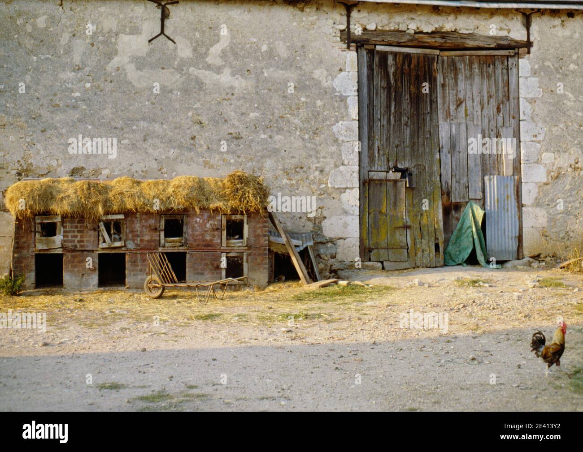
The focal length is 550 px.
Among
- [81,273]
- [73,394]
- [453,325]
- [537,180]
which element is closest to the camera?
[73,394]

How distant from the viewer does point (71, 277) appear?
841 cm

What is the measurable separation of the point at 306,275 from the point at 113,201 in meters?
3.22

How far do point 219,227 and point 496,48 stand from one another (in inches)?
249

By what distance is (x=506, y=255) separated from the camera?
10.4m

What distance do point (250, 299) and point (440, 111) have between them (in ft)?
17.7

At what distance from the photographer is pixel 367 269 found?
10125mm

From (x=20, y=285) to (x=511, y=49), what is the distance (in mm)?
9561

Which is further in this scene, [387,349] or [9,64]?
[9,64]

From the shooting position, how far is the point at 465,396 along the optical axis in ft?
13.1

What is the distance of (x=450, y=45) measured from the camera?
34.1ft

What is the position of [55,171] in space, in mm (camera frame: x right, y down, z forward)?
(-4148, -963, 9648)

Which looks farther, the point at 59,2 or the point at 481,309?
the point at 59,2

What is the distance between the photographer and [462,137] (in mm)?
10492

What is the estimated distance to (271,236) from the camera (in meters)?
9.05

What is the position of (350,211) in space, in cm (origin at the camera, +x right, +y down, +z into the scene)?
(108, -26, 1007)

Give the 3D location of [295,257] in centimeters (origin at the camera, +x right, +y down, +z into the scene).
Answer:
(7, 52, 890)

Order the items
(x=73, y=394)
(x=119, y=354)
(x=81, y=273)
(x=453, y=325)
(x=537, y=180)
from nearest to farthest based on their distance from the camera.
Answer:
(x=73, y=394) < (x=119, y=354) < (x=453, y=325) < (x=81, y=273) < (x=537, y=180)

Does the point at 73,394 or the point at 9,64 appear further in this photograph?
the point at 9,64

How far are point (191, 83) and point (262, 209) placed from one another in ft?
9.72

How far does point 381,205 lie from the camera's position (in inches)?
405

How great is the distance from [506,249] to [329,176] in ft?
12.1

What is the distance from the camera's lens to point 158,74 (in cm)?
985
